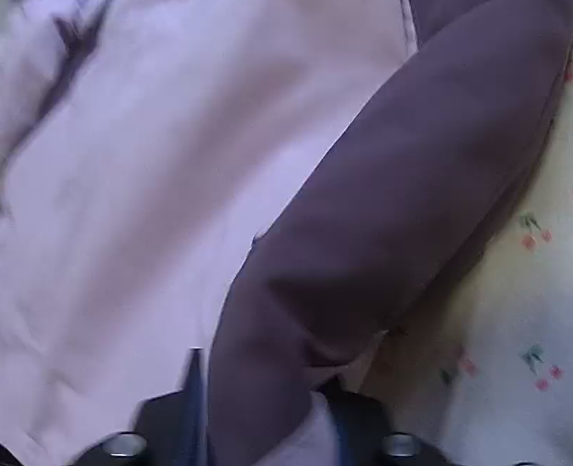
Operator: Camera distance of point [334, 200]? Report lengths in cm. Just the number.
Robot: 10.1
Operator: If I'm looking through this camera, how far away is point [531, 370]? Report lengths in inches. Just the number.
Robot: 3.8
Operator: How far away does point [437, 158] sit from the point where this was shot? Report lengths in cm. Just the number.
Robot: 10.0
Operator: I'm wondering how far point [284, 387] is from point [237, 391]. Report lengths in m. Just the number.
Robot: 0.010
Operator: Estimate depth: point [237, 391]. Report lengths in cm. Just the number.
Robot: 8.4
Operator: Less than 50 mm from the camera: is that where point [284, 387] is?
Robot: nope
